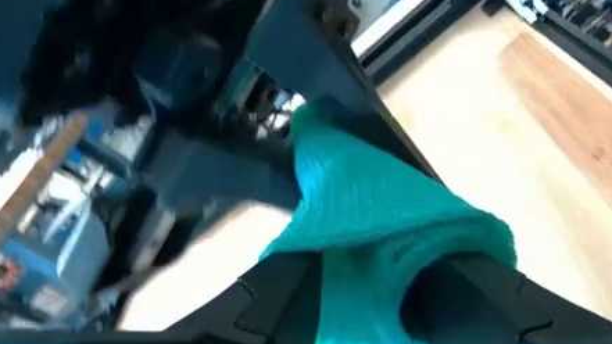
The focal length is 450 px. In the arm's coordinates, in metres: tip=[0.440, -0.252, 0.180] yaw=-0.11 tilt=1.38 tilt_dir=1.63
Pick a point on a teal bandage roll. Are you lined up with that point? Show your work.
Teal bandage roll: pixel (382, 217)
Spot straight below the gripper: (369, 242)
Offset right in the picture ≈ 0.011 m
Offset up in the picture ≈ -0.009 m (as if seen from straight overhead; perspective puts the point's pixel above the landing spot)
Picture right, in the arm's axes = (cos(yaw), sin(yaw)) = (cos(-0.11), sin(-0.11)) = (0.994, -0.110)
Picture up, in the arm's axes = (-sin(yaw), cos(yaw)) = (0.110, 0.994)
Move = offset right · picture right + offset up · picture up = 0.011 · (0.994, -0.110) + (-0.009) · (0.110, 0.994) = (0.010, -0.010) m
Goal = tip + move = (0.440, -0.252) + (0.010, -0.010) = (0.450, -0.262) m
Length of the move = √(0.010² + (-0.010)²) = 0.014 m
Lined up (within 0.02 m)? 0.014 < 0.02, so yes
